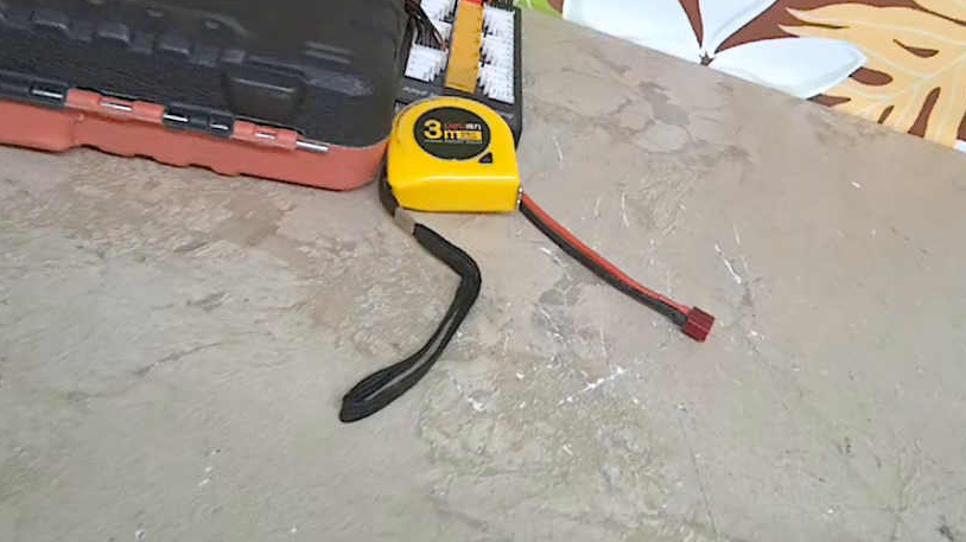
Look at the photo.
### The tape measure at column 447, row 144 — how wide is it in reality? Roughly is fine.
0.06 m.

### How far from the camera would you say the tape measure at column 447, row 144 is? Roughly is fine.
0.36 m.

